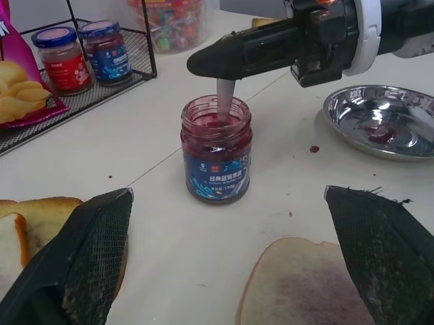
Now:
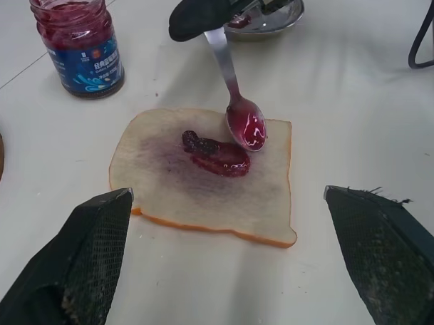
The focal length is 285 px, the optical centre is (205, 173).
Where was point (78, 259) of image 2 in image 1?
on the gripper
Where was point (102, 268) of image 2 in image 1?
on the gripper
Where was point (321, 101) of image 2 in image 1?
out of view
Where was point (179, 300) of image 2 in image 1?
out of view
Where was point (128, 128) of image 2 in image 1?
[263, 258]
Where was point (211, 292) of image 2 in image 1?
out of view
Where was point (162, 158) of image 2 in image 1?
[308, 313]
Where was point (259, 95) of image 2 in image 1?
hidden
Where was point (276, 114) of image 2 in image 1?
out of view
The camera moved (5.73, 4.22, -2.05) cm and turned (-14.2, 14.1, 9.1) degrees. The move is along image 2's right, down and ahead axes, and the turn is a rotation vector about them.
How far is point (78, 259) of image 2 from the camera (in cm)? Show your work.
In image 1: it moves with the camera, so can't triangulate
Depth by eye ~ 6.2 cm
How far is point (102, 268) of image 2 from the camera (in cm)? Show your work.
In image 1: it moves with the camera, so can't triangulate
Depth by eye ~ 7.4 cm
